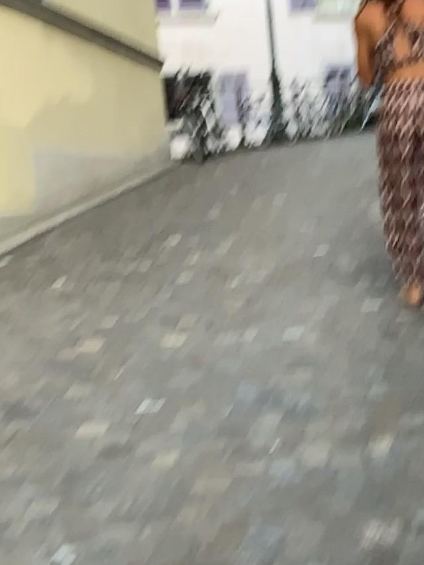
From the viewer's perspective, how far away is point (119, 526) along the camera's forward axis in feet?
9.62

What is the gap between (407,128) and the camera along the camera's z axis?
4692mm

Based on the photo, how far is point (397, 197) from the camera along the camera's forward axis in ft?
15.6

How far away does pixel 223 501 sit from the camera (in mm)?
3029

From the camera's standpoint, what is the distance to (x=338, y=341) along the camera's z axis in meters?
4.47

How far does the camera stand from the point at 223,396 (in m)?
3.94

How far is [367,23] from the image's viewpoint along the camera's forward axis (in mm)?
4671

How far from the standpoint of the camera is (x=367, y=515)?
2870 millimetres
